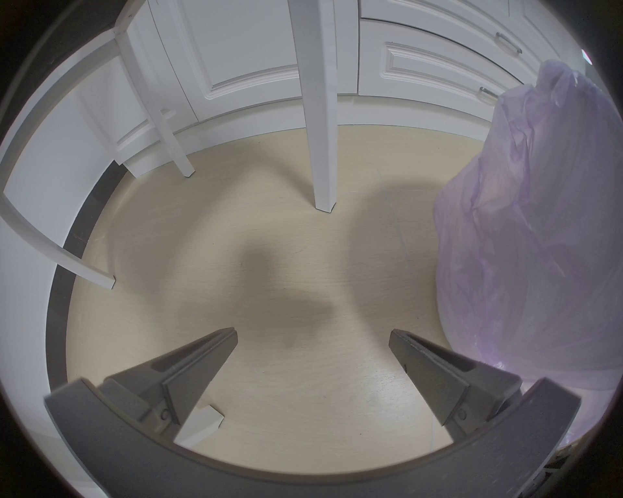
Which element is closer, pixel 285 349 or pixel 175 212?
pixel 285 349

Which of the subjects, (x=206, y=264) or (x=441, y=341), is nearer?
(x=441, y=341)

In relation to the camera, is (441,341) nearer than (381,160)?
Yes

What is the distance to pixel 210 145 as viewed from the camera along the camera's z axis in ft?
1.311

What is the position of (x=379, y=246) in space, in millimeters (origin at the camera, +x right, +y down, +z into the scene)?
(93, -4, 219)

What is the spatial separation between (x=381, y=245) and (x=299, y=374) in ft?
0.622

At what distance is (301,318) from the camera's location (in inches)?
7.37

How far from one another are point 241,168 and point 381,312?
37.4 centimetres

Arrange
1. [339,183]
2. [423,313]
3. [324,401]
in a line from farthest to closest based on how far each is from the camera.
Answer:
[339,183], [423,313], [324,401]

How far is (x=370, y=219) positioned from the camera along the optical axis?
239 millimetres

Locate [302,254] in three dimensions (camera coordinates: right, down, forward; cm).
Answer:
(-1.1, 0.6, 22.4)

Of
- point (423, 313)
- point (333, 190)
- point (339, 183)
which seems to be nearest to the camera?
point (423, 313)

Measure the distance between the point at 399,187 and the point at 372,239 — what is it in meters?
0.124

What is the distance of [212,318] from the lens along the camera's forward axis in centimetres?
19.4

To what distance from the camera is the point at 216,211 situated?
278 mm

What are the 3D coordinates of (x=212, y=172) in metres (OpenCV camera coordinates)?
(-0.232, -0.181, 0.339)

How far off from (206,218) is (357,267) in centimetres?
27.1

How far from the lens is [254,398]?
148 mm

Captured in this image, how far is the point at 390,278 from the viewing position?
0.649ft

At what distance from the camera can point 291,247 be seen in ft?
0.755

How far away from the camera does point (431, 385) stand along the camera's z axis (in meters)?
0.050

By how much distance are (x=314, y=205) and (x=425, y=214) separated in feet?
0.597

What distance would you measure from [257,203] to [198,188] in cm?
17.4
